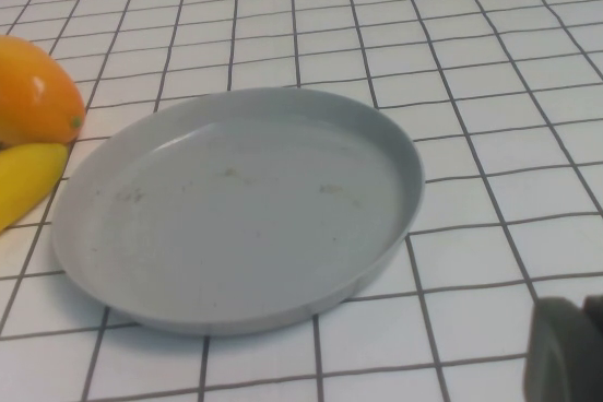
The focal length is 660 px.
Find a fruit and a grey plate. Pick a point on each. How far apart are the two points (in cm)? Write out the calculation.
Fruit: at (31, 97), depth ≈ 38.5 cm
Grey plate: at (239, 211), depth ≈ 35.6 cm
Offset in the image plane ≈ 14.0 cm
Depth offset = 38.5 - 35.6 = 2.9 cm
Straight-line distance = √(offset in the image plane² + depth offset²) = √(14.0² + 2.9²) = 14.3 cm
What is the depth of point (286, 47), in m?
0.492
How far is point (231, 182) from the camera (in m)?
0.374
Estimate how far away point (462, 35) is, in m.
0.482
